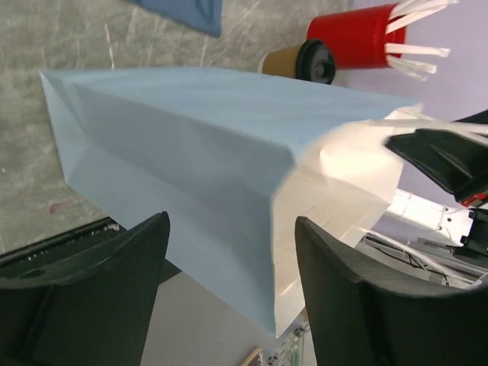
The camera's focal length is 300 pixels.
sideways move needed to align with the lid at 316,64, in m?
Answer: 0.110 m right to line up with the lid at 316,64.
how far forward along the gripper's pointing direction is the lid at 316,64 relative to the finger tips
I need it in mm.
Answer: Still 339 mm.
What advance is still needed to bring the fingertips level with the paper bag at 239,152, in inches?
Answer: Roughly 0.9 in ahead of the tips.
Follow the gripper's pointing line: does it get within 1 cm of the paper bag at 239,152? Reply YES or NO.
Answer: NO
